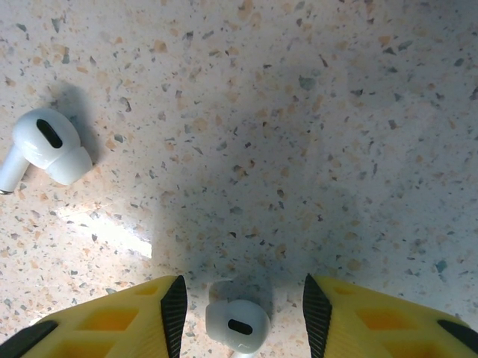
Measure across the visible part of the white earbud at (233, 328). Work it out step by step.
Physical size ≈ 2.0 cm
Endpoints: (206, 328), (269, 328)
Apparent size = 269 − 206 = 63 px
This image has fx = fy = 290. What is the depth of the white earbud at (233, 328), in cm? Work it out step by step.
Depth = focal length × physical size ÷ apparent size = 290 × 2.0 ÷ 63 = 9.2 cm
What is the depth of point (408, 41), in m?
0.078
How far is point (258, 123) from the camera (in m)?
0.086
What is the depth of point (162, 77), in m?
0.085
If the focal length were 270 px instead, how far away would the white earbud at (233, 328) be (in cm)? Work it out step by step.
Depth = focal length × physical size ÷ apparent size = 270 × 2.0 ÷ 63 = 8.6 cm
